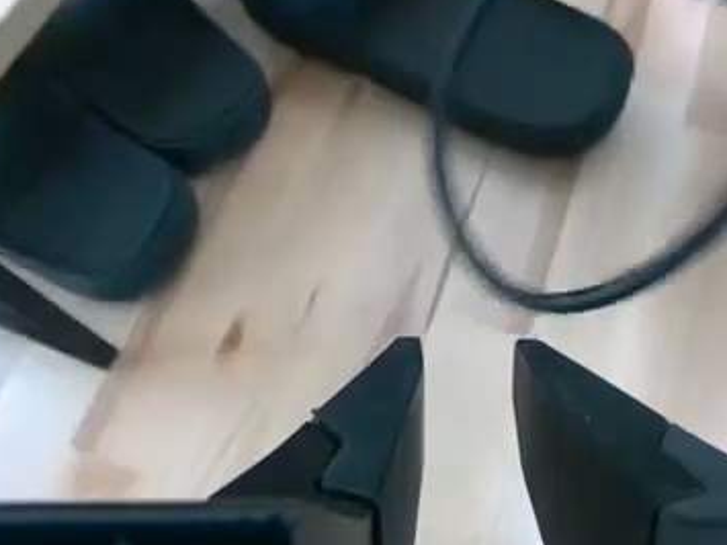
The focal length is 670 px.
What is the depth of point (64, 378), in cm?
30.3
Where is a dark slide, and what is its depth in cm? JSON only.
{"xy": [41, 181], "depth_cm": 31.3}
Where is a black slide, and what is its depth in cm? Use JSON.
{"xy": [132, 48], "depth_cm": 34.4}
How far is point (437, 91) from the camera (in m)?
0.32
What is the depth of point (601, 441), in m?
0.07
